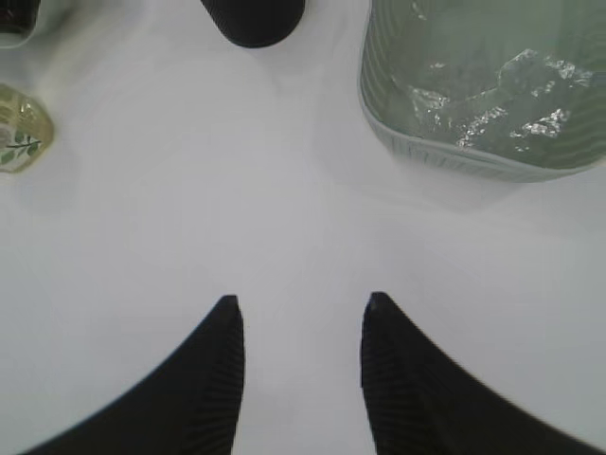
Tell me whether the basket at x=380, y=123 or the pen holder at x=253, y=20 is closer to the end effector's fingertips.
basket
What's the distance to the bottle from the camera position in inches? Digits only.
14
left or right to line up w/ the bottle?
left
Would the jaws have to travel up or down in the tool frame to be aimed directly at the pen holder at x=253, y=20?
up
